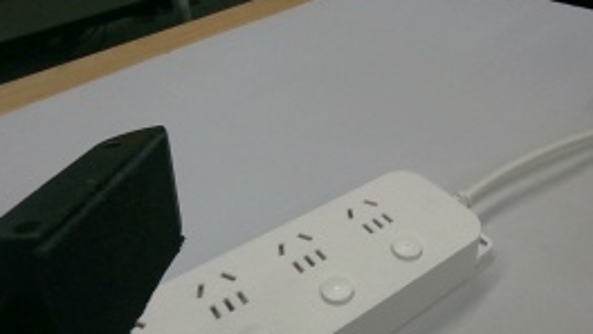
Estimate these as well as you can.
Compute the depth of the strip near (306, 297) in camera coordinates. Around 21.8 centimeters.
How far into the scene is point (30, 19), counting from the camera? Around 179.0 centimeters.
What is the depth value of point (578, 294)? Around 23.8 centimeters.
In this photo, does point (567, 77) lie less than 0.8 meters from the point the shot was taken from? Yes.
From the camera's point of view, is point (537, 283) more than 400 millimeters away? No.
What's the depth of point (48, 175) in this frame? Around 36.1 centimeters.
